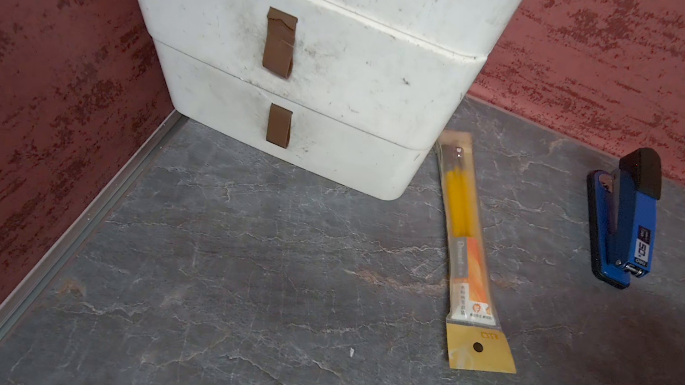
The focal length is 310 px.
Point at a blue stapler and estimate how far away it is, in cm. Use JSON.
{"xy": [625, 191], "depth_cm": 33.9}
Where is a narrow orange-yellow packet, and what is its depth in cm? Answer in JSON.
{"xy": [479, 350], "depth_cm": 25.7}
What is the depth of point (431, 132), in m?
0.24
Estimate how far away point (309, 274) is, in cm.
27.4
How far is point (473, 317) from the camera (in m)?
0.27
